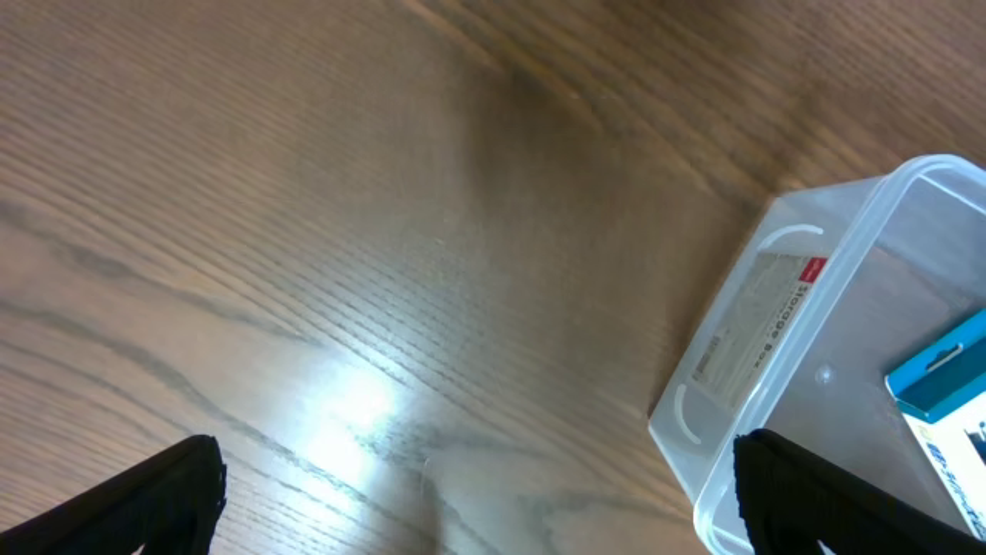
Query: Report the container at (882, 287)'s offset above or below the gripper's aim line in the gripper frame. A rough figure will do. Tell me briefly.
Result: Shift 64 mm down.
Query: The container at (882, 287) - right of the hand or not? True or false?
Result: true
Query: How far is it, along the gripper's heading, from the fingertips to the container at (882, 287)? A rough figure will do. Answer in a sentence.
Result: The approach-axis offset between the TCP and the container at (882, 287) is 196 mm.
